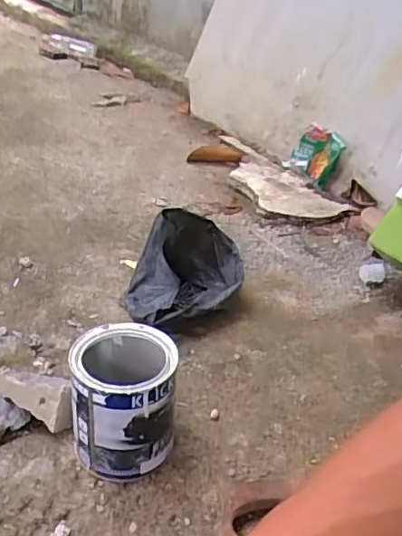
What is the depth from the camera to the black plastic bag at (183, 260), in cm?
84.8
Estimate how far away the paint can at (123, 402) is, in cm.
62.4
